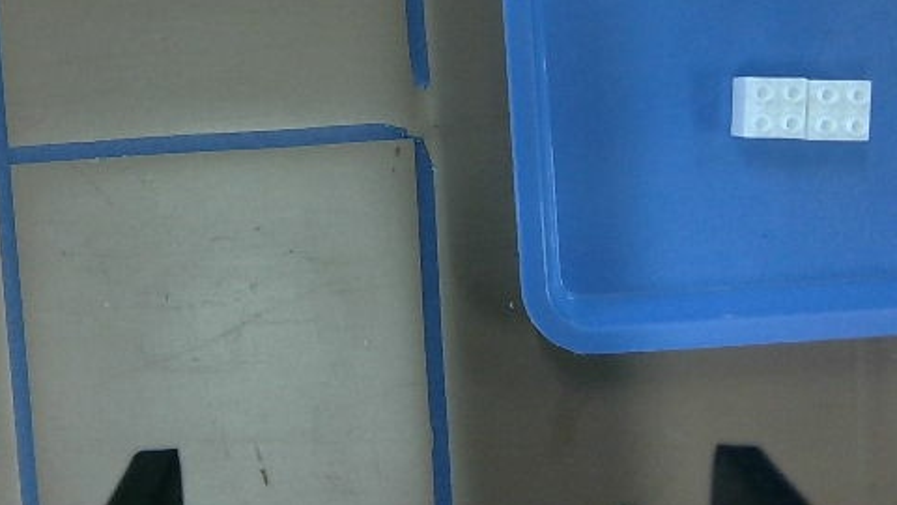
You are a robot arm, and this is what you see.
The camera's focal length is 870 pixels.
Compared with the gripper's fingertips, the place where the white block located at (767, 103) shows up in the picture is higher.
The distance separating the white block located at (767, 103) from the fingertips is 36.4 centimeters.
